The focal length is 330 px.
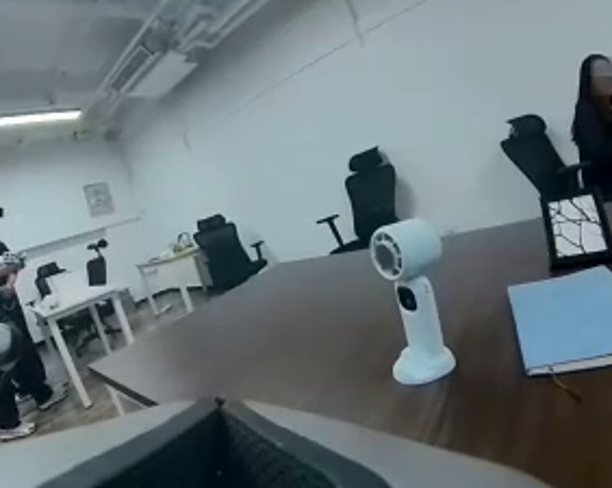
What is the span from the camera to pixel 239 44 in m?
3.264

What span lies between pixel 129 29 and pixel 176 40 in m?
0.707

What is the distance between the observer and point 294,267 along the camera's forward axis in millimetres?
1166

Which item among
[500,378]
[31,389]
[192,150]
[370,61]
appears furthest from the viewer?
[192,150]

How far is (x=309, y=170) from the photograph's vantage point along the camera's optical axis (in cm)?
329.2

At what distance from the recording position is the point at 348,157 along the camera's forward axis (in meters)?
3.041

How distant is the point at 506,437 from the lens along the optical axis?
0.250 metres

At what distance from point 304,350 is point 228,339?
204 mm

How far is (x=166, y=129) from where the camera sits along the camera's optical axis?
14.037 feet

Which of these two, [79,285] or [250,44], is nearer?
[79,285]

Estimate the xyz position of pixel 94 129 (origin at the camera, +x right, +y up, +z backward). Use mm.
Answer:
(-3323, 1896, -4371)

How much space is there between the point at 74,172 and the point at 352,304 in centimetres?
531.4

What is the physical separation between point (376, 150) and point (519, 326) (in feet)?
8.301

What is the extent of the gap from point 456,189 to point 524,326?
2.490m

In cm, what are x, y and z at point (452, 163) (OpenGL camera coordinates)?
(118.1, 62.5, -258.8)

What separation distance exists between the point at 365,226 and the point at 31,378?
9.808 feet

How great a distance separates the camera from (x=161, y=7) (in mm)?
2286

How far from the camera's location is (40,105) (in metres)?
3.062

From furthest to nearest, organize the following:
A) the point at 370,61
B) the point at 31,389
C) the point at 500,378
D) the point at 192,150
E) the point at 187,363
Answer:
the point at 192,150, the point at 370,61, the point at 31,389, the point at 187,363, the point at 500,378

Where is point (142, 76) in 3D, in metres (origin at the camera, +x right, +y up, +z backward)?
(-1.810, 1.964, -3.205)

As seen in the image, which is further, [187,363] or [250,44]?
[250,44]

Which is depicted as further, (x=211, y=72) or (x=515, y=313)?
(x=211, y=72)

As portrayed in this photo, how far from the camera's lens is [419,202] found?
281.7cm
